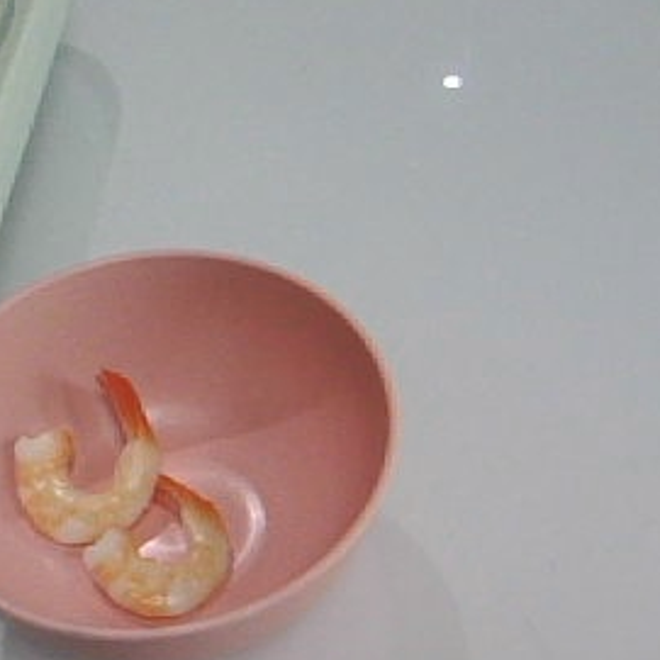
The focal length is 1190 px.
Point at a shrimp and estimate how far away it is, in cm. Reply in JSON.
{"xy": [149, 585], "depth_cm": 35.4}
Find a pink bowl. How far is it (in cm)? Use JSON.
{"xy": [264, 383], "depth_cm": 38.3}
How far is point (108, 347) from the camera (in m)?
0.377
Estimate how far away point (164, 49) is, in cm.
53.0
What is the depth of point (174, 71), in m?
0.521
